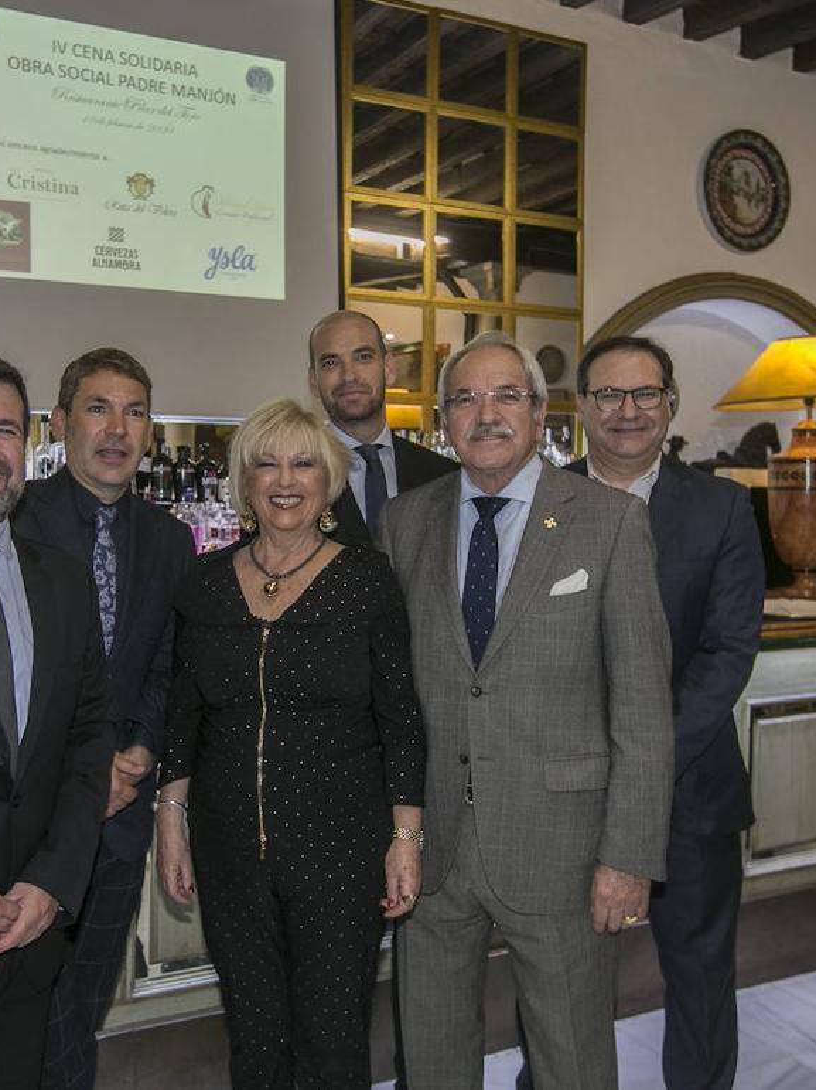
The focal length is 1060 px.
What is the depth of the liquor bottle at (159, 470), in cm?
391.0
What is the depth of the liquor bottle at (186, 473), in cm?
393.8
